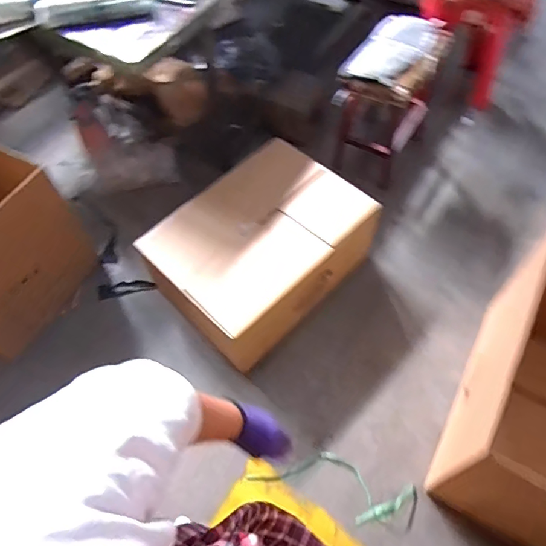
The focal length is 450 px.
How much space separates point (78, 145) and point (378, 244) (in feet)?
4.671

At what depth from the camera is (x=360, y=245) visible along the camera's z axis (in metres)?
1.538

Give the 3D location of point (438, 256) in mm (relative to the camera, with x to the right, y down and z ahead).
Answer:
(625, -62, 1739)

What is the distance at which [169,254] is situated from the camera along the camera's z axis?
1369mm

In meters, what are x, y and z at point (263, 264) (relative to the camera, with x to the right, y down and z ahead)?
(-0.028, -0.026, 1.366)

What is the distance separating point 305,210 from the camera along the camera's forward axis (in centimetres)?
145.5

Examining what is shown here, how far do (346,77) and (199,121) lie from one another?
758 millimetres

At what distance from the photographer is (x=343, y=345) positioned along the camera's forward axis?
1496 millimetres

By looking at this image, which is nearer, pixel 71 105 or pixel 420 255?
pixel 420 255

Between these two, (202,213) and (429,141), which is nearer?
(202,213)

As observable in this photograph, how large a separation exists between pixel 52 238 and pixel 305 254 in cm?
82.6

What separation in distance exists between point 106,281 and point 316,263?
0.857 m

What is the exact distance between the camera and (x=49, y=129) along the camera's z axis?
236.9 centimetres

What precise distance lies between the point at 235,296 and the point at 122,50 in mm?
795

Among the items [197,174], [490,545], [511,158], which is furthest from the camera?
[197,174]

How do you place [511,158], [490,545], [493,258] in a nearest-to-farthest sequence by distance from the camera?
[490,545] → [493,258] → [511,158]

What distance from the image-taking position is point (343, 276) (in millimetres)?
1548

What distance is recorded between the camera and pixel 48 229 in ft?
4.681

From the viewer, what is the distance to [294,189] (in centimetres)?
149.0

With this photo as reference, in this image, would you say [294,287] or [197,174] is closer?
[294,287]

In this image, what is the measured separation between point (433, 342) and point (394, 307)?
164 mm

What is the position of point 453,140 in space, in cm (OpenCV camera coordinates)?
(78.7, -58.0, 198.1)

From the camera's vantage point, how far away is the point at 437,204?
1.867m
